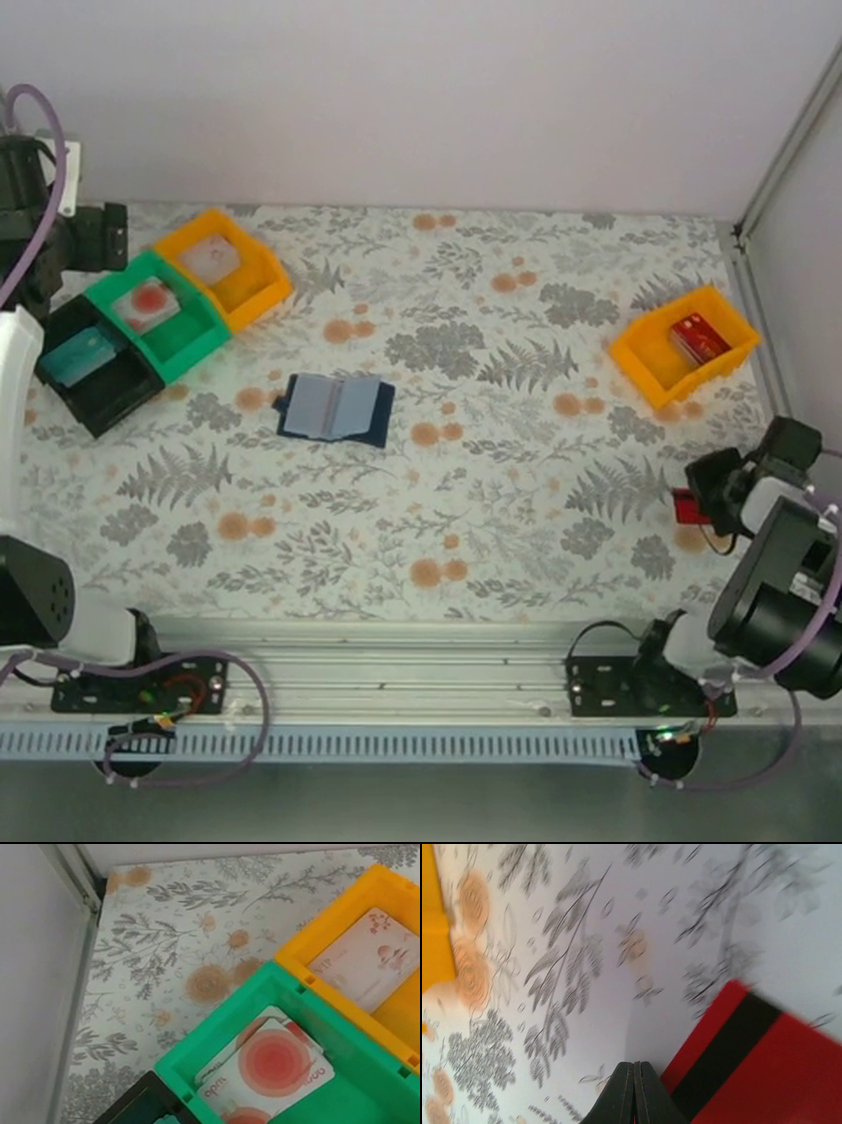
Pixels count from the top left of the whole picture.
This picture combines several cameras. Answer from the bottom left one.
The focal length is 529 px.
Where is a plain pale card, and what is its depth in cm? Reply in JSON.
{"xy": [370, 957], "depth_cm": 42.0}
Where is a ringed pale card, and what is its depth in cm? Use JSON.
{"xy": [272, 1067], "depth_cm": 39.7}
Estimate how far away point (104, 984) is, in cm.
51.6
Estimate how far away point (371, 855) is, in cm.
52.1
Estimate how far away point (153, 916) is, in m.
0.544
